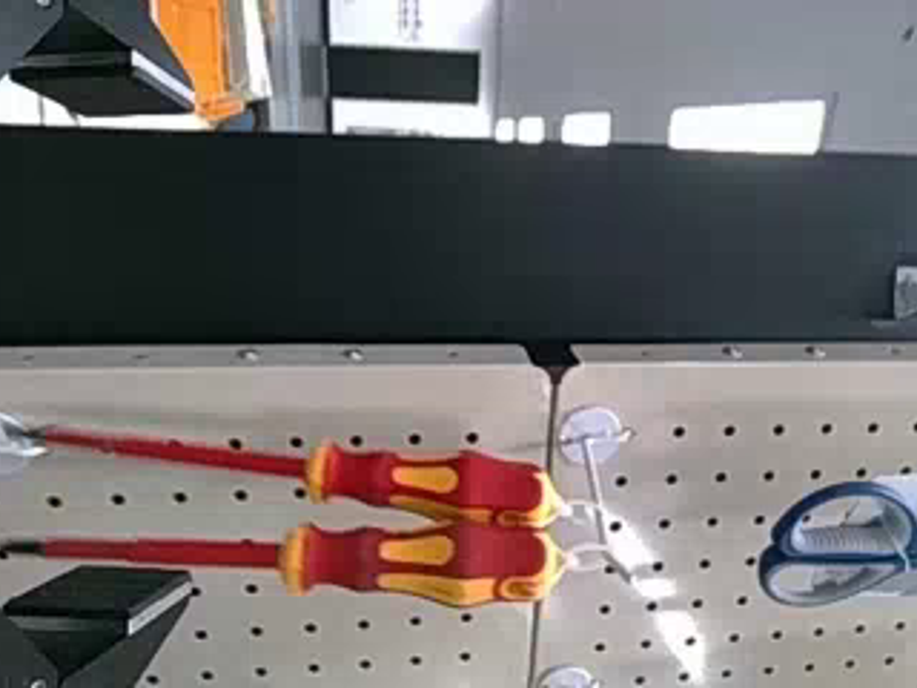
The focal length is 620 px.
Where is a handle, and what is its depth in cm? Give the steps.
Location: (465, 566)
Opposite edges: (282, 564), (563, 564)
Span in the image = 563 − 282 = 281 px
True span ≈ 10.0 cm
Distance = focal length × true span ÷ span in the image = 620 × 10.0 ÷ 281 = 22.1 cm
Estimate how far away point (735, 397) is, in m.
0.331
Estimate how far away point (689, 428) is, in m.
0.333
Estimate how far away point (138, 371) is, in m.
0.284
